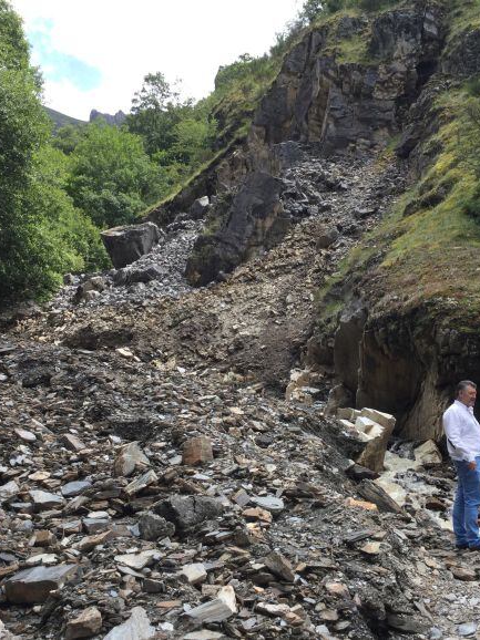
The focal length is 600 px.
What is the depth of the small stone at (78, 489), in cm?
682.0
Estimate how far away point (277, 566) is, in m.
5.043
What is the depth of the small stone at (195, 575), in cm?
494.5
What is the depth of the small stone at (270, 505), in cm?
653.1
